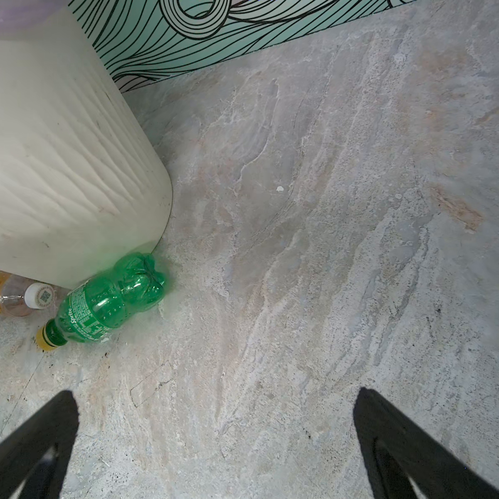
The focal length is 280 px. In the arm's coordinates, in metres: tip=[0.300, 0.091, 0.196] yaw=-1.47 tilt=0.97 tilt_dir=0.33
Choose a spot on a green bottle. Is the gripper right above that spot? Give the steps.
Green bottle: at (124, 290)
Going straight down, the gripper lands at: (277, 398)
Error right in the picture ≈ -0.141 m
Error up in the picture ≈ 0.096 m
Picture right, in the arm's axes = (cos(yaw), sin(yaw)) = (cos(-1.47), sin(-1.47)) = (0.101, -0.995)
Picture up, in the arm's axes = (-sin(yaw), cos(yaw)) = (0.995, 0.101)
Move = error right · picture right + error up · picture up = -0.141 · (0.101, -0.995) + 0.096 · (0.995, 0.101) = (0.081, 0.150) m
Target = tip + move = (0.300, 0.091) + (0.081, 0.150) = (0.381, 0.241) m
Length of the move = √(0.081² + 0.150²) = 0.170 m
Lined up (within 0.02 m)? 0.170 ≥ 0.02, so no
